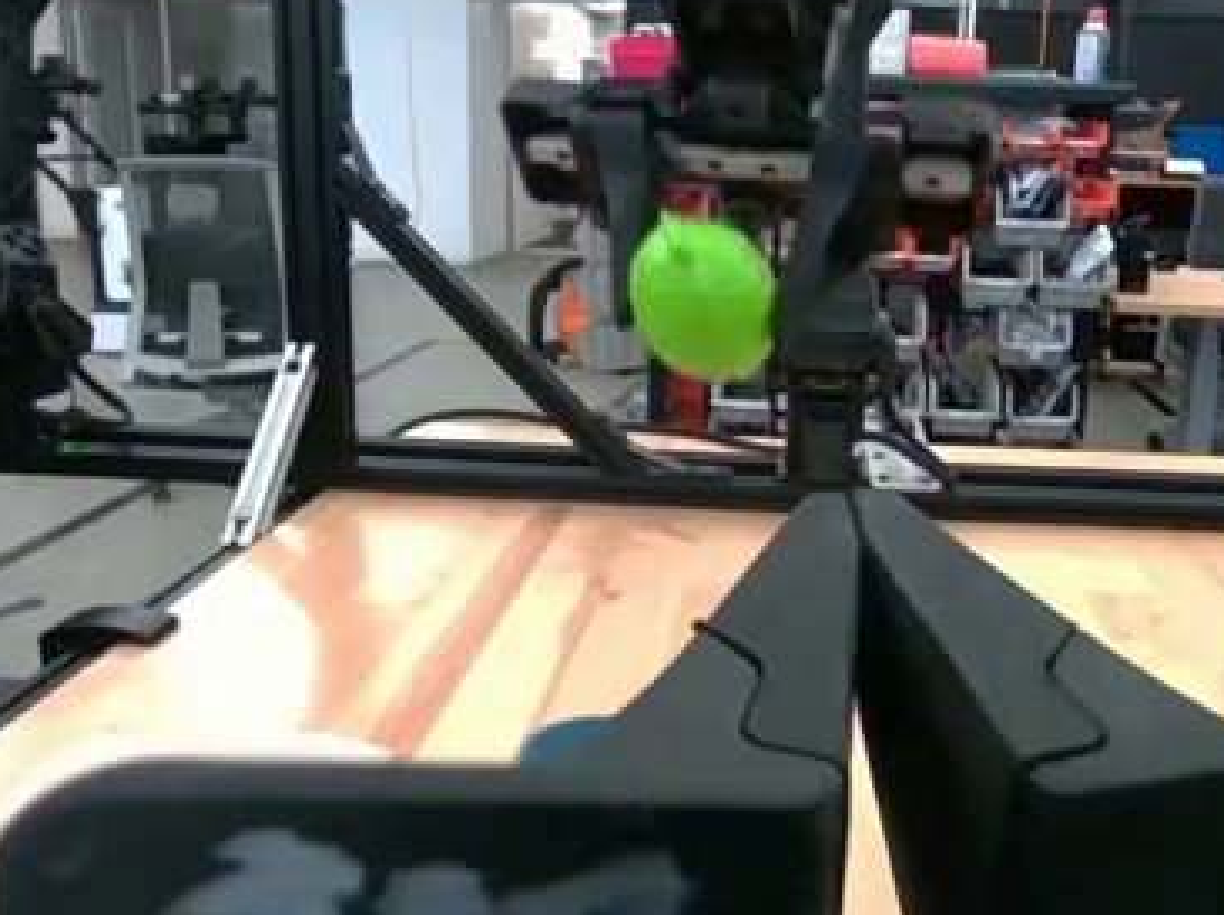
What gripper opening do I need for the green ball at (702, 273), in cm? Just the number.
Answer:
4.4
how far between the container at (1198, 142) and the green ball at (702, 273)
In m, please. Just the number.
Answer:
4.051
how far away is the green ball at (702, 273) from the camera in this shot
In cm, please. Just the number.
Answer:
34.6
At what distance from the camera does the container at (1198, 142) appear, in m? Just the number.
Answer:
3.954
